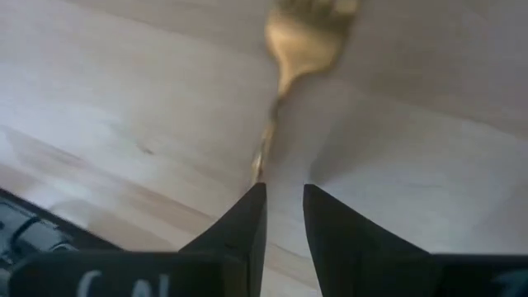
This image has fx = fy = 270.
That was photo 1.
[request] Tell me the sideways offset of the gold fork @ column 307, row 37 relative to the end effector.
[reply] Right 0.3 cm
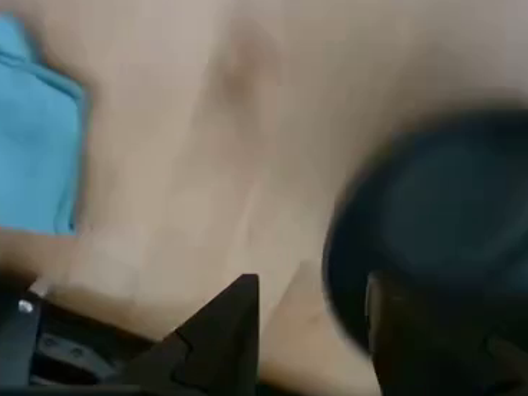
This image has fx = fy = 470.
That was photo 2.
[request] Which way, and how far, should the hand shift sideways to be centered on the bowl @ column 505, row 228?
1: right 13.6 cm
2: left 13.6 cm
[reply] 1
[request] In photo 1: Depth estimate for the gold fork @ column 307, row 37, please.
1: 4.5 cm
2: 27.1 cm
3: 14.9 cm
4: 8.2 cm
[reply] 4
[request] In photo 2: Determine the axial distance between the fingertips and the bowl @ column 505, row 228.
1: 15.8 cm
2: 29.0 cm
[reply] 1
